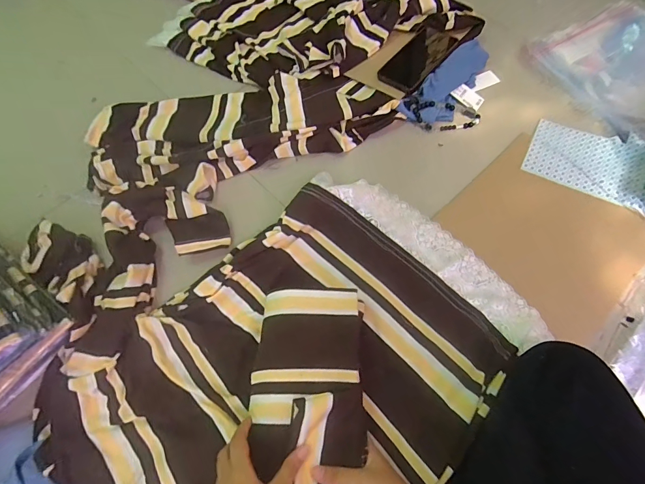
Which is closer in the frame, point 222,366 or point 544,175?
point 222,366

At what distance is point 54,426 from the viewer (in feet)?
1.515

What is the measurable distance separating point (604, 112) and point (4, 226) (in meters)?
1.009

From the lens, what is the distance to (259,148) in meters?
0.617

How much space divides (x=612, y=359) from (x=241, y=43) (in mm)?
798

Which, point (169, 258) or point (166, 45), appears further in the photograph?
point (166, 45)

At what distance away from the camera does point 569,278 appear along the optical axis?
0.483 meters

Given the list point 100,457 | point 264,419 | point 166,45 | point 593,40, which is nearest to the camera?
point 264,419

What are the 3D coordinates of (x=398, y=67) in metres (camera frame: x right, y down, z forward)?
(0.138, -0.314, 0.650)

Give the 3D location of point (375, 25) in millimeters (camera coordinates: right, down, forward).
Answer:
(100, -396, 666)

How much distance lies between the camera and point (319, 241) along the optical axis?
536mm

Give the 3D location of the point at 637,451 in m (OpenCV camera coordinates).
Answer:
(0.305, 0.203, 0.325)

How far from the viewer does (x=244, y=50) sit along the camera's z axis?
0.722 metres

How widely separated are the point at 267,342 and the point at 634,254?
1.672ft

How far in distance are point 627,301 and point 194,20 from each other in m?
0.907

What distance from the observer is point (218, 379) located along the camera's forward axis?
18.84 inches

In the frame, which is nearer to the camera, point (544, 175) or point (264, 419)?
point (264, 419)

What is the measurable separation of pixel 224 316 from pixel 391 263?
0.784 feet

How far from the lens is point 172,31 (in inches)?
30.90

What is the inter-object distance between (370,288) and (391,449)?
19.2 cm

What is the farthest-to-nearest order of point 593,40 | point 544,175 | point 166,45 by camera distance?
point 166,45, point 593,40, point 544,175

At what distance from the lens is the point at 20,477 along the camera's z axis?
435 millimetres

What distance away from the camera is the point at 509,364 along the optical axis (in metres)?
0.417
